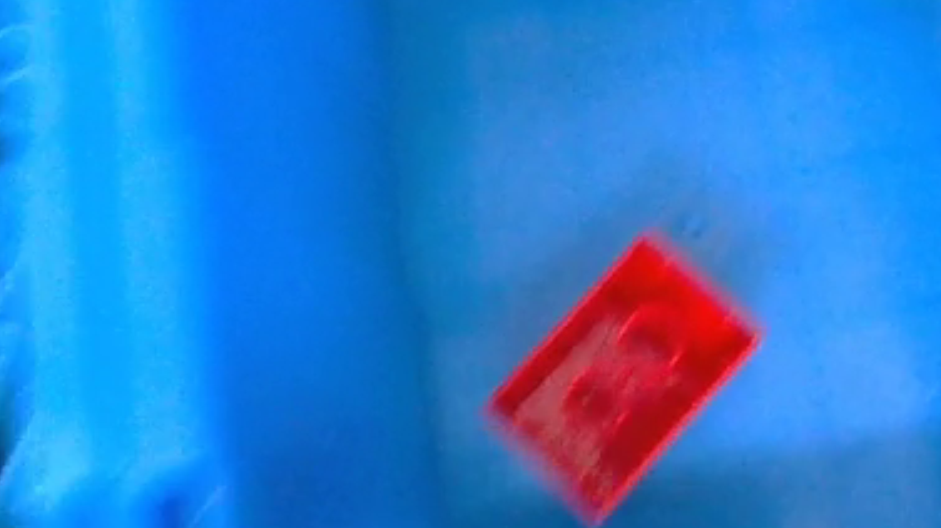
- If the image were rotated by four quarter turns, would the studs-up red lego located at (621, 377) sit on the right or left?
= right
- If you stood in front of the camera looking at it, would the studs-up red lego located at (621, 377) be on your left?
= yes
